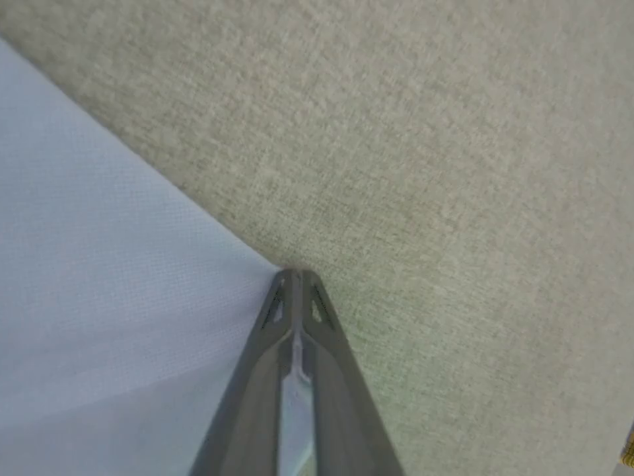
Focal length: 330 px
Prompt: In this picture, how far from the camera is the spot at (282, 172)? Roughly is fine.
Response: 85 millimetres

Prompt: In this picture, how far from the camera is the spot at (477, 169)? Roughly is fine.
Response: 115 millimetres

Prompt: In this picture, how far from the camera is the spot at (40, 126)? Roughly is fine.
Response: 61 millimetres

Prompt: In this picture, how far from the camera is the spot at (207, 264)? Roughly is fine.
Response: 79 millimetres

Prompt: In this picture, how far from the camera is the spot at (69, 199)? Roughly is fine.
Response: 65 millimetres

Prompt: In this picture, how far from the camera is the spot at (528, 190)? Roughly is fine.
Response: 128 millimetres

Prompt: Estimate how far from the lens the spot at (70, 92) is. Roughly is fine.
Response: 64 millimetres

